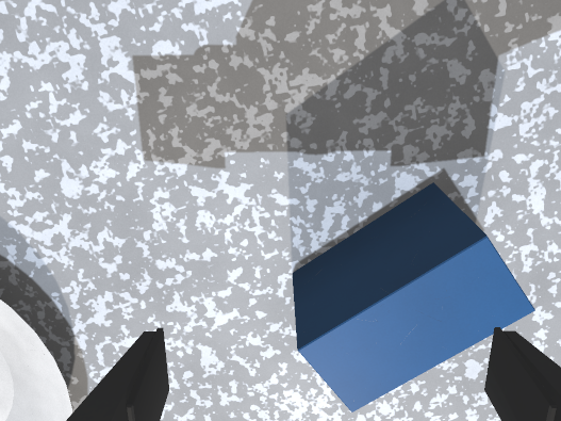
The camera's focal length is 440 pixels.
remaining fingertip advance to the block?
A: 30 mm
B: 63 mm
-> B
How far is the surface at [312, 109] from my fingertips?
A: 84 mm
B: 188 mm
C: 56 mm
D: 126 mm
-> D
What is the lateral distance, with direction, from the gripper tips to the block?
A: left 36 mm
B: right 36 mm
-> B
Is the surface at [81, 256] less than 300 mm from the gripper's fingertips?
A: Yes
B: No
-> A
